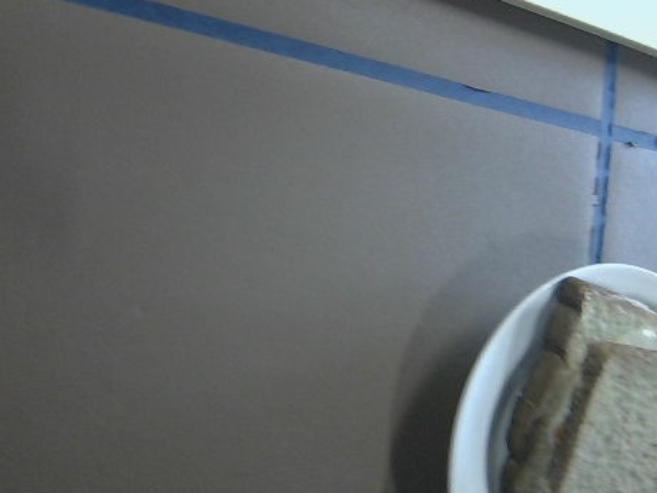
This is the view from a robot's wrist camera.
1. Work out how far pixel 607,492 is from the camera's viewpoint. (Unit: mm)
The depth is 340 millimeters.
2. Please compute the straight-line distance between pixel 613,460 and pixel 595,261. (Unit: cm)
Just about 11.5 centimeters.
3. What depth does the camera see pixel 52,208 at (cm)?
Somewhere near 27.7 centimeters.
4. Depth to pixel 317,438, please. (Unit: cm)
Roughly 32.4 centimeters from the viewpoint.
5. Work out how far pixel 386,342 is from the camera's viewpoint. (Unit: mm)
About 340 millimeters from the camera.
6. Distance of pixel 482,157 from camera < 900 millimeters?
Yes
